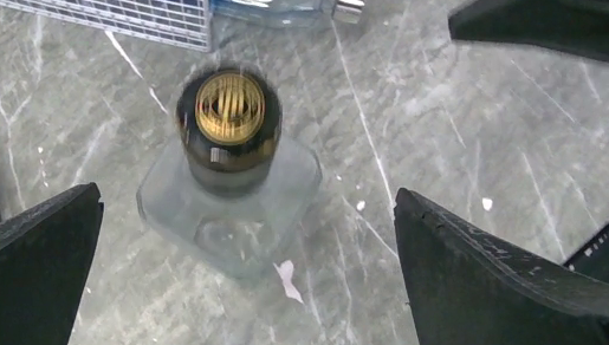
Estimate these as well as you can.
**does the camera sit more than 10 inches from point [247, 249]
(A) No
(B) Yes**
B

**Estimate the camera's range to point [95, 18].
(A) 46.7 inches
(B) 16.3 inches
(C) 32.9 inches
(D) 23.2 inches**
B

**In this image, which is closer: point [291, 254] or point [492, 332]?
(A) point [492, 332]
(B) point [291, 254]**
A

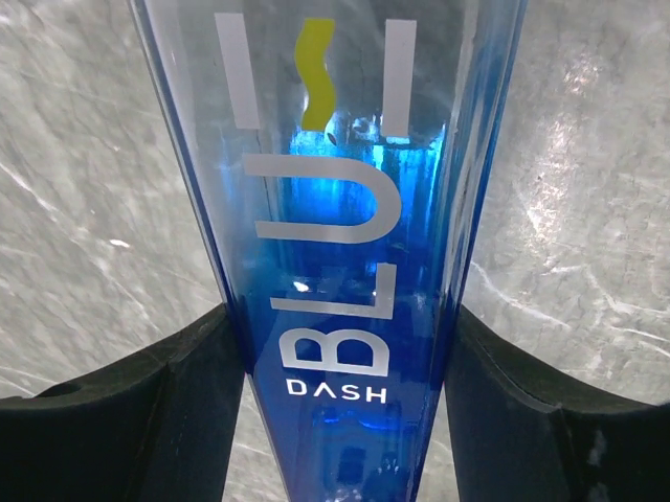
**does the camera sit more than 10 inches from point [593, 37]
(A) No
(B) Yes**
A

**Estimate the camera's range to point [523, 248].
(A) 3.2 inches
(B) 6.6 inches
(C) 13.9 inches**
B

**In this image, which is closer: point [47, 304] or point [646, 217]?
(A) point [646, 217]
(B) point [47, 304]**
A

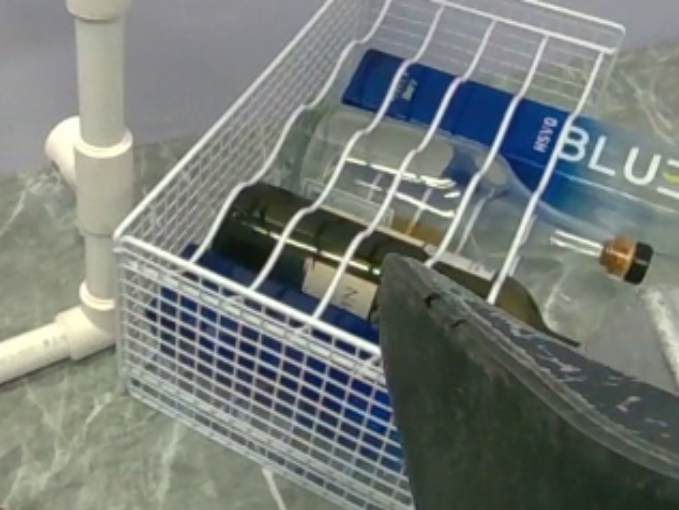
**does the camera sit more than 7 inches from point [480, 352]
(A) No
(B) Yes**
A

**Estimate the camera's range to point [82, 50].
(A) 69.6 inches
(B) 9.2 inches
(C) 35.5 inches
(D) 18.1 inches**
D

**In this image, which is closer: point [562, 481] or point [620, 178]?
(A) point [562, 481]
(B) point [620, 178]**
A

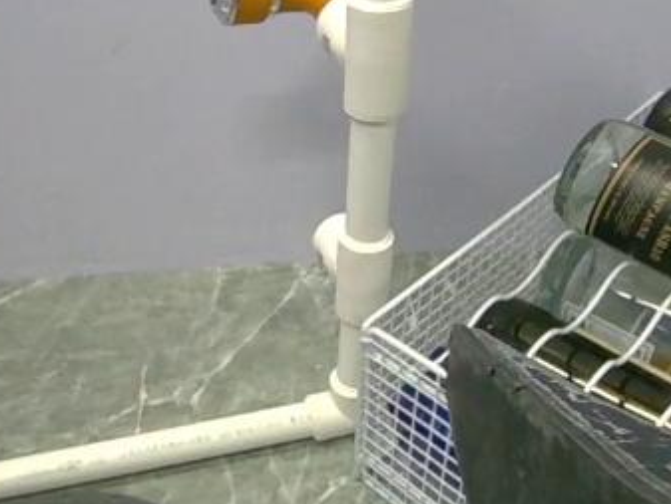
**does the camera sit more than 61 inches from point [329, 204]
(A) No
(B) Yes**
A

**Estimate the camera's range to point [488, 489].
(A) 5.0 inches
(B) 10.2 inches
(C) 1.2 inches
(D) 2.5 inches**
A

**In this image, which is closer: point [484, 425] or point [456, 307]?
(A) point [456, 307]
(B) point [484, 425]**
B

